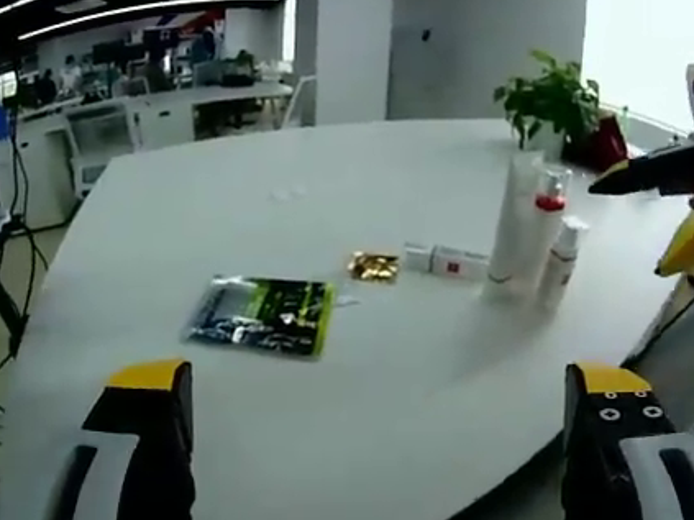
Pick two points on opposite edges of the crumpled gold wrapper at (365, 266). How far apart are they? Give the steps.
True span ≈ 6.7 cm
Edges: (348, 265), (397, 269)
Span in pixels = √((397 - 348)² + (269 - 265)²) = 49 px
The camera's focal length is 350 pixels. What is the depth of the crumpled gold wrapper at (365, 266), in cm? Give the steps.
Depth = focal length × true span / span in pixels = 350 × 6.7 / 49 = 47.9 cm
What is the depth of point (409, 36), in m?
3.559
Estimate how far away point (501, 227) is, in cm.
37.2
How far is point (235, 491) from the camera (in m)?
0.180
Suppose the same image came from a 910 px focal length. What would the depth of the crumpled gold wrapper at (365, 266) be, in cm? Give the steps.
Depth = focal length × true span / span in pixels = 910 × 6.7 / 49 = 124.4 cm
